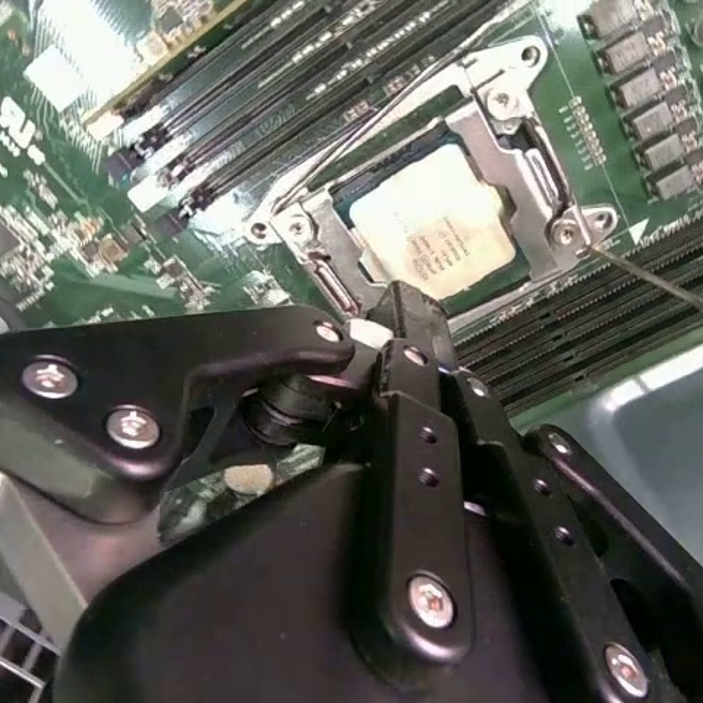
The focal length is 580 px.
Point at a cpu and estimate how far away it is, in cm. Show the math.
Pixel: (428, 236)
Opposite edges: (370, 272), (496, 189)
Apparent span = sqrt((496 - 370)**2 + (272 - 189)**2) = 151 px
Actual span ~ 4.7 cm
Depth = focal length * actual span / apparent span = 580 * 4.7 / 151 = 18.1 cm
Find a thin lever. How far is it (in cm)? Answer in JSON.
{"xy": [696, 303], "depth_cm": 19.9}
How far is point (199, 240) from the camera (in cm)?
19.0
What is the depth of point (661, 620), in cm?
9.0
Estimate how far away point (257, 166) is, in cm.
17.5
